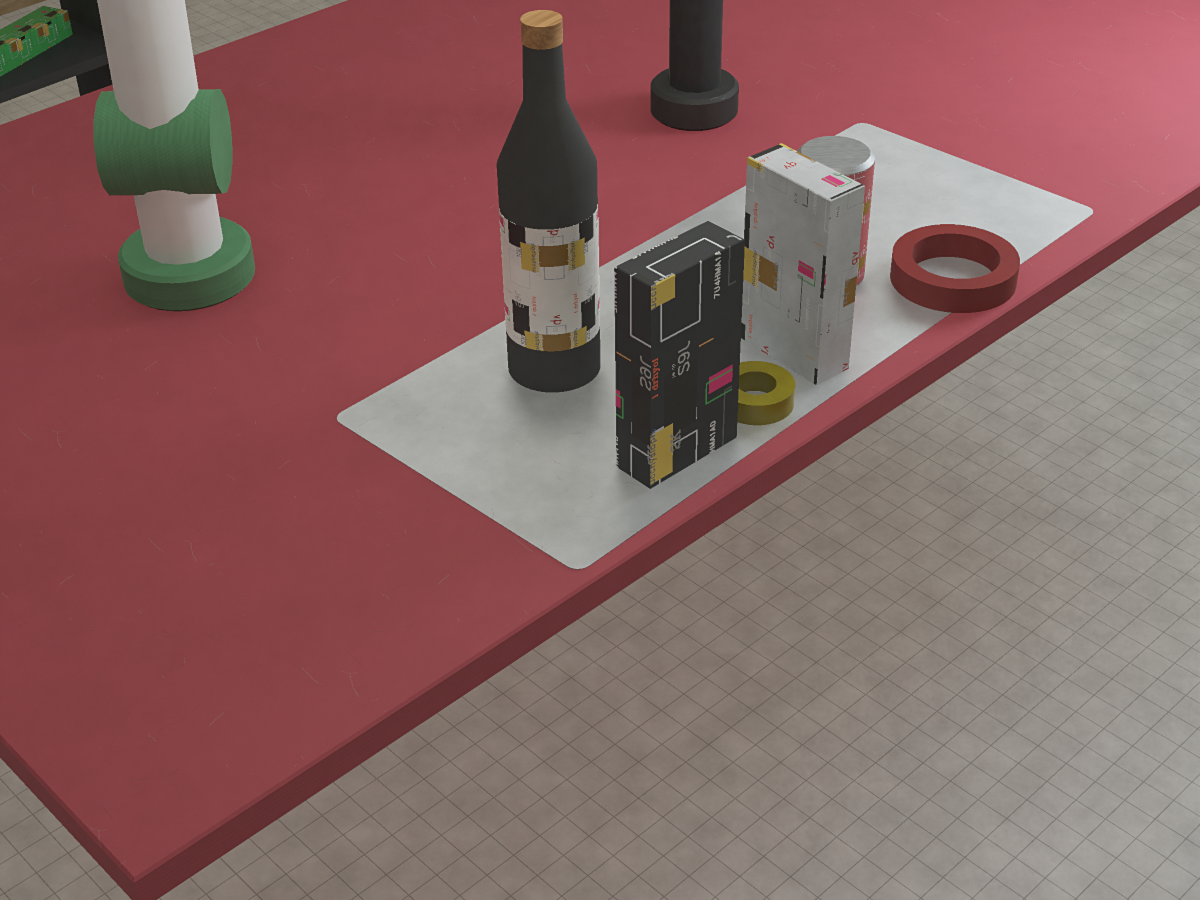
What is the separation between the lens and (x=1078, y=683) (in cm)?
236.7

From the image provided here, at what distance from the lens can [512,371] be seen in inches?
54.80

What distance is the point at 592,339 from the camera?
1.370 meters

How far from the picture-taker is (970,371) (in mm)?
2965

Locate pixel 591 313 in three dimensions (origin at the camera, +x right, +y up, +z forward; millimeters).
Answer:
(-7, 108, 1354)

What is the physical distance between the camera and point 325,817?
7.208 feet

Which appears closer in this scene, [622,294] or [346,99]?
[622,294]

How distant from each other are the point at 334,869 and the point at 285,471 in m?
0.972

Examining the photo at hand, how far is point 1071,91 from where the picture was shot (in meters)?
1.800

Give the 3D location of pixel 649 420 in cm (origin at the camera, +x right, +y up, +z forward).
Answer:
(3.6, 2.1, 124.1)

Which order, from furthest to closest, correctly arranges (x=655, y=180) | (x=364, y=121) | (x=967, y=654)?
(x=967, y=654) → (x=364, y=121) → (x=655, y=180)

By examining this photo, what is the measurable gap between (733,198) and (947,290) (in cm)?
26.3

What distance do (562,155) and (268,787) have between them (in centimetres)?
50.4

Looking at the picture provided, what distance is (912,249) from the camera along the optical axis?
4.931 ft

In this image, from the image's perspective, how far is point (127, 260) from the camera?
4.880 feet

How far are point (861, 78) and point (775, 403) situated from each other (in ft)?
2.077
